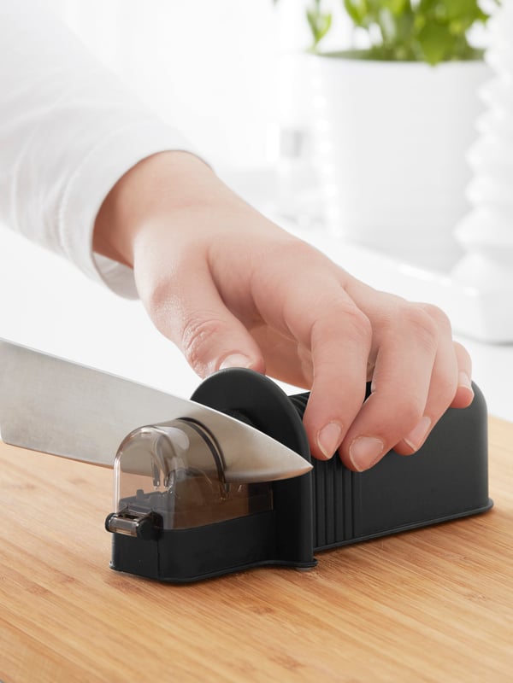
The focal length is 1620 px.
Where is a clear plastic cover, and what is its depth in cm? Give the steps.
Location: (179, 478)
Edges: (116, 458), (270, 507)
Size in pixels = sqrt((270 - 116)**2 + (507 - 458)**2) = 162 px
Actual size ~ 6.9 cm
Depth = focal length * actual size / size in pixels = 1620 * 6.9 / 162 = 69.0 cm
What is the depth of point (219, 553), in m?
0.696
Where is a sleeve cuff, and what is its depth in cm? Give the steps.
Location: (97, 190)
Edges: (80, 269), (137, 122)
Size in pixels = sqrt((137 - 80)**2 + (269 - 122)**2) = 158 px
Actual size ~ 8.3 cm
Depth = focal length * actual size / size in pixels = 1620 * 8.3 / 158 = 85.1 cm
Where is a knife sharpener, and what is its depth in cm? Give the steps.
Location: (280, 512)
Edges: (115, 505), (485, 468)
Size in pixels = sqrt((485 - 115)**2 + (505 - 468)**2) = 372 px
Actual size ~ 16.2 cm
Depth = focal length * actual size / size in pixels = 1620 * 16.2 / 372 = 70.5 cm
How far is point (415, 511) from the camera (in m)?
0.756
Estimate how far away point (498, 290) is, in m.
1.175
